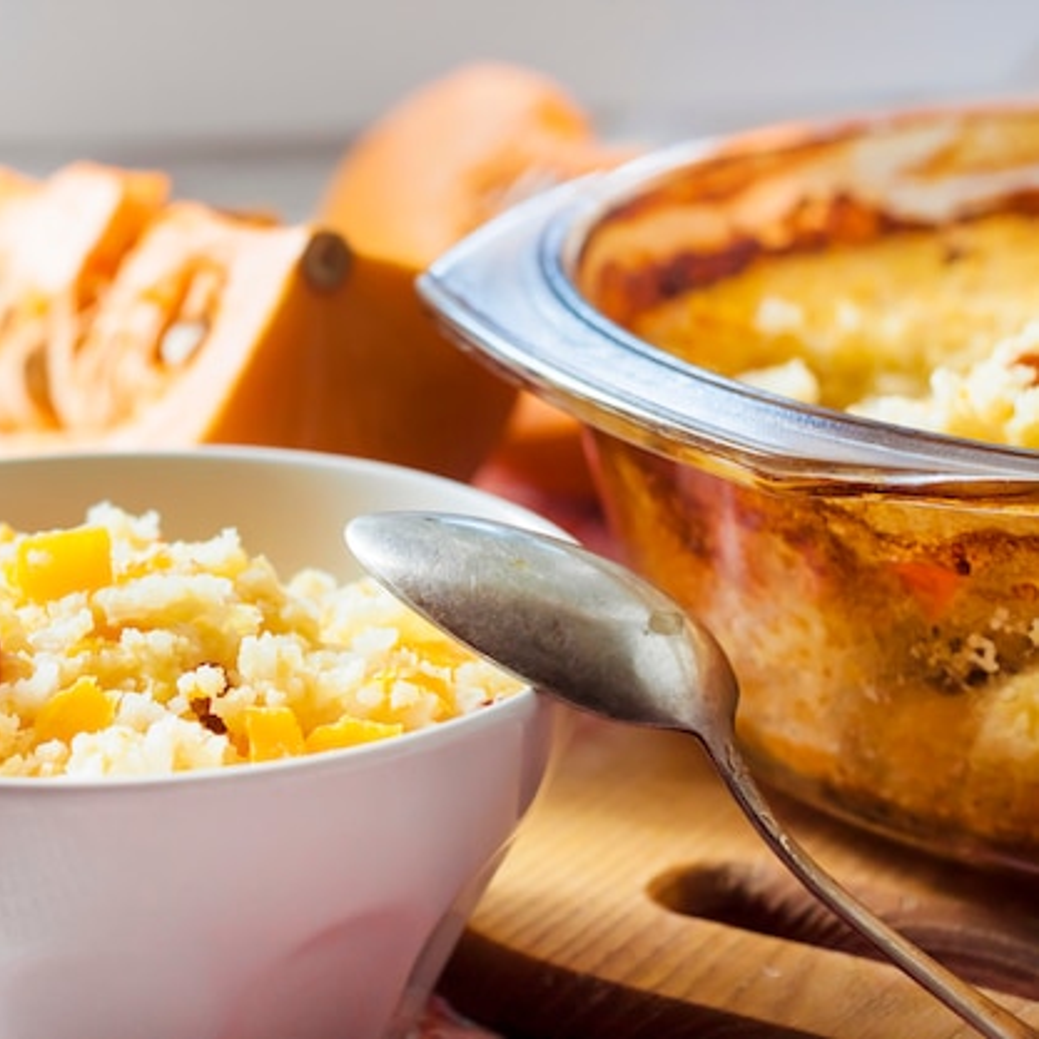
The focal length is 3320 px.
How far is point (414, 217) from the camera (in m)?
0.904
